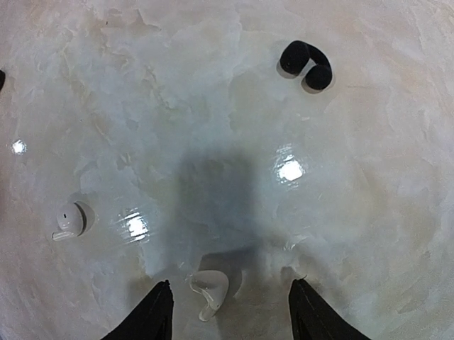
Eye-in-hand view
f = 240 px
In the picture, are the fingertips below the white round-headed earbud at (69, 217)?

Yep

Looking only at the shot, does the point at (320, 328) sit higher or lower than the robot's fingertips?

Lower

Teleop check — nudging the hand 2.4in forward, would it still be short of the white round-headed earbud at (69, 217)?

Nope

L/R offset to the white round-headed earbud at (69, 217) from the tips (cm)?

Left: 9cm

